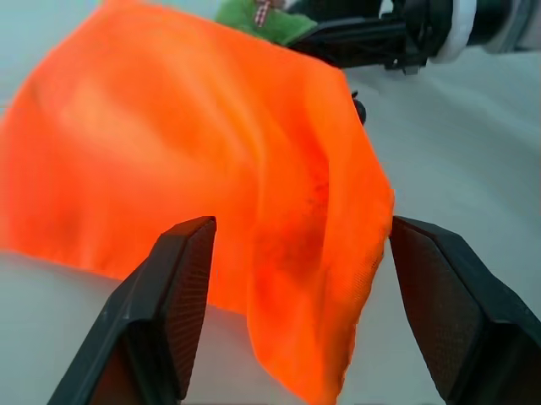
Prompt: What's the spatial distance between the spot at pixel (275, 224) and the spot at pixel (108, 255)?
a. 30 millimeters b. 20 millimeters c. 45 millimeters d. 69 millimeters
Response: d

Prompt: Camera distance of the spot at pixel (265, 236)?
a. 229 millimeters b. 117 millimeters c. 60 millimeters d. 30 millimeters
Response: b

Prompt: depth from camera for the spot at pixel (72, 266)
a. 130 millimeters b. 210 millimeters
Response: a

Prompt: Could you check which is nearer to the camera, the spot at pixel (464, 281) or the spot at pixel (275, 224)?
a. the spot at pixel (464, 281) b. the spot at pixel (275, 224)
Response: a

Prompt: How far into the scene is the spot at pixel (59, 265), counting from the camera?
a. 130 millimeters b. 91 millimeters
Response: a

